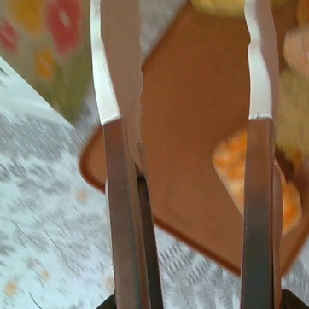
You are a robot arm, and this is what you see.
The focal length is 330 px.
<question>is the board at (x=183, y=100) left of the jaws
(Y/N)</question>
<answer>Y.</answer>
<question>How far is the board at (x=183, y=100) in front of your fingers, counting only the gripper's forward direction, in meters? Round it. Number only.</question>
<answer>0.34</answer>
